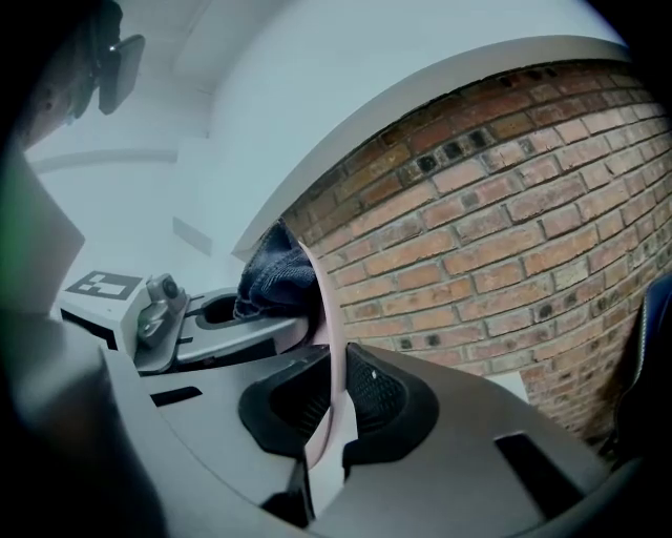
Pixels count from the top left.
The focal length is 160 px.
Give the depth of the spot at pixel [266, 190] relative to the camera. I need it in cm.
38.2cm

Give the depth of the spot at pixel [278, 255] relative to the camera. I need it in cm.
10.5cm

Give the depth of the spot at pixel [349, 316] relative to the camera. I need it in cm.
49.4cm

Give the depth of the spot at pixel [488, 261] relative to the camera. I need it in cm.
26.3cm

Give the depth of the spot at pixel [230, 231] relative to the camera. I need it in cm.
54.2cm

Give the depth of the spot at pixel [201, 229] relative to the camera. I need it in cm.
54.3cm

